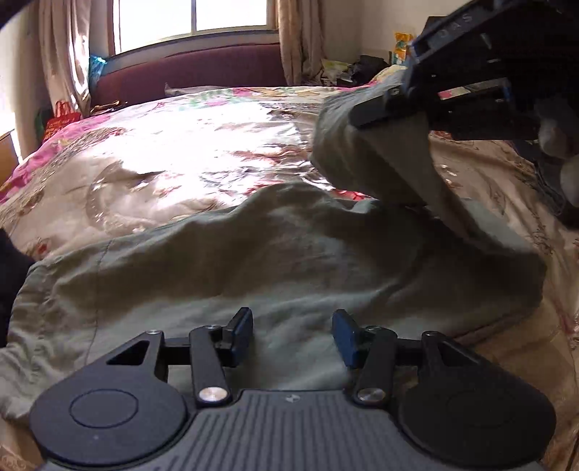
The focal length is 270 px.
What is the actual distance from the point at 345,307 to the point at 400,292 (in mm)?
39

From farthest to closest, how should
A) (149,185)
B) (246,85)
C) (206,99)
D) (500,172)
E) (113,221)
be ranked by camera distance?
(246,85)
(206,99)
(500,172)
(149,185)
(113,221)

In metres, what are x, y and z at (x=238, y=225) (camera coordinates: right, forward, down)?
(-0.044, 0.216, -0.022)

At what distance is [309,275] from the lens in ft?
0.624

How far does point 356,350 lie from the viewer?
96 millimetres

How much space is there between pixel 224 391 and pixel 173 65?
2.312 m

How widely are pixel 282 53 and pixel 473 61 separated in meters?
2.214

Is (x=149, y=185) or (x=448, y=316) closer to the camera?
(x=448, y=316)

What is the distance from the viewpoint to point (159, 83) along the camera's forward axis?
5.264 feet

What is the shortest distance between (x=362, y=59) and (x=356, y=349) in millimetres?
1997

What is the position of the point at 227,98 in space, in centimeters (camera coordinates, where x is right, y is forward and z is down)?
(-26.1, 93.7, -61.8)

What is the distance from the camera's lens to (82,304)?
161mm

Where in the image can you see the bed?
[188, 152]

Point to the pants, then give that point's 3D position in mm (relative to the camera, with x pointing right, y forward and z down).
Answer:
(274, 275), at (-12, 192, 16)

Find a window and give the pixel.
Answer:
[191,18]

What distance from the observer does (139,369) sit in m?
0.064

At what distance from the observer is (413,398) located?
55mm

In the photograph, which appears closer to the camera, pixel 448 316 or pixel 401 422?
pixel 401 422

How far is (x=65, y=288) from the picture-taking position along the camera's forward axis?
0.528ft

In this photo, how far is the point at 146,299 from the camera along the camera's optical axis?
17.5 cm
